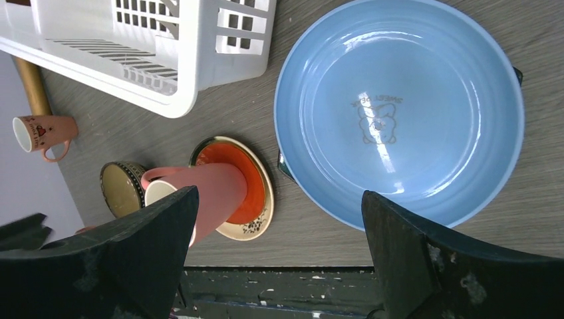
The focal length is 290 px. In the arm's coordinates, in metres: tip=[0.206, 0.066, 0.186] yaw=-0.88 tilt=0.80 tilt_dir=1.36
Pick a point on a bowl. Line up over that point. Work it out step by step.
Bowl: pixel (400, 109)
Going straight down, the gripper lands at: (364, 141)
Offset right in the picture: about 0.029 m
Offset up in the picture: about 0.032 m
Picture right, in the arm's axes = (cos(yaw), sin(yaw)) = (cos(-0.88), sin(-0.88)) = (0.637, -0.771)
Picture up, in the arm's axes = (-sin(yaw), cos(yaw)) = (0.771, 0.637)
Move = offset right * picture right + offset up * picture up = 0.029 * (0.637, -0.771) + 0.032 * (0.771, 0.637) = (0.043, -0.002) m
New position = tip + move = (0.206, 0.066) + (0.043, -0.002) = (0.249, 0.064) m
Length of the move = sqrt(0.043^2 + (-0.002)^2) = 0.043 m
Lined up to begin with (within 0.02 m)? 0.043 >= 0.02, so no
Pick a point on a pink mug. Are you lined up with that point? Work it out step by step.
Pink mug: pixel (218, 179)
Going straight down, the gripper lands at: (364, 141)
Offset right in the picture: about -0.160 m
Offset up in the picture: about -0.060 m
Picture right, in the arm's axes = (cos(yaw), sin(yaw)) = (cos(-0.88), sin(-0.88)) = (0.637, -0.771)
Picture up, in the arm's axes = (-sin(yaw), cos(yaw)) = (0.771, 0.637)
Move = offset right * picture right + offset up * picture up = -0.160 * (0.637, -0.771) + (-0.060) * (0.771, 0.637) = (-0.148, 0.085) m
New position = tip + move = (0.206, 0.066) + (-0.148, 0.085) = (0.058, 0.151) m
Length of the move = sqrt((-0.148)^2 + 0.085^2) = 0.171 m
Lined up (within 0.02 m)? 0.171 >= 0.02, so no
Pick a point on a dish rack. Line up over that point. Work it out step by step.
Dish rack: pixel (61, 31)
Going straight down, the gripper lands at: (364, 141)
Offset right in the picture: about -0.410 m
Offset up in the picture: about 0.117 m
Picture right, in the arm's axes = (cos(yaw), sin(yaw)) = (cos(-0.88), sin(-0.88)) = (0.637, -0.771)
Picture up, in the arm's axes = (-sin(yaw), cos(yaw)) = (0.771, 0.637)
Move = offset right * picture right + offset up * picture up = -0.410 * (0.637, -0.771) + 0.117 * (0.771, 0.637) = (-0.171, 0.391) m
New position = tip + move = (0.206, 0.066) + (-0.171, 0.391) = (0.035, 0.457) m
Length of the move = sqrt((-0.171)^2 + 0.391^2) = 0.427 m
Lined up to begin with (within 0.02 m)? 0.427 >= 0.02, so no
